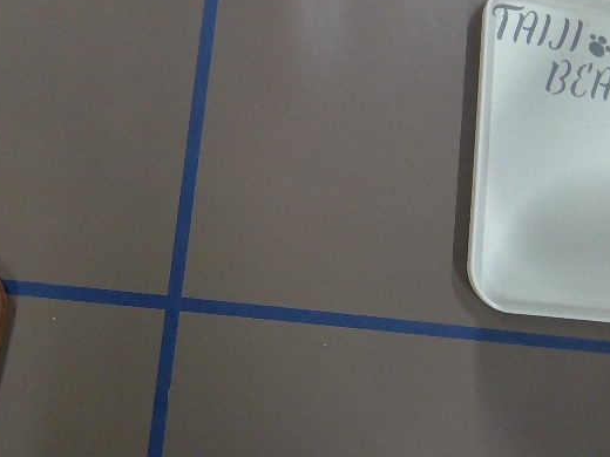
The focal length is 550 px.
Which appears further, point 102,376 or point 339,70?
point 339,70

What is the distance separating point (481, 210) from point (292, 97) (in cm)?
17.0

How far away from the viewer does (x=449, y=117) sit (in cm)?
43.6

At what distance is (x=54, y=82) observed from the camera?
1.260ft

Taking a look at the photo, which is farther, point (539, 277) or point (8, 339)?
point (539, 277)

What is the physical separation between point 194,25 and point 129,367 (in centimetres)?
25.4

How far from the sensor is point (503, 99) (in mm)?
445

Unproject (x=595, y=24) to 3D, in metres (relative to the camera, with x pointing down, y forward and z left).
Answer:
(-0.171, 0.468, -0.243)

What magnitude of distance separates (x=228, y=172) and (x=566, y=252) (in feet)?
0.90

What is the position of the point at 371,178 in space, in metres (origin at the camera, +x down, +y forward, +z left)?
(-0.038, 0.419, -0.050)

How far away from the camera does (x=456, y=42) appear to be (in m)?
0.44

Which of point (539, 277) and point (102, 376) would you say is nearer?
point (102, 376)

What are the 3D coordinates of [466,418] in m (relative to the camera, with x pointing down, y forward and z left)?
(0.143, 0.412, -0.121)

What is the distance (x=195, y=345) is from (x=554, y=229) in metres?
0.29

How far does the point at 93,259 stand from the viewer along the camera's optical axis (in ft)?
1.23

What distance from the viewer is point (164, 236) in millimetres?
387

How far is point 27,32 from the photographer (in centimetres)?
38.5

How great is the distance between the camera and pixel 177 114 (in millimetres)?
398

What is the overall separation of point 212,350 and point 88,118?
188 millimetres

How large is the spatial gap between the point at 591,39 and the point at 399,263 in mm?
254

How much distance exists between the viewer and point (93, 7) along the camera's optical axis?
1.296ft
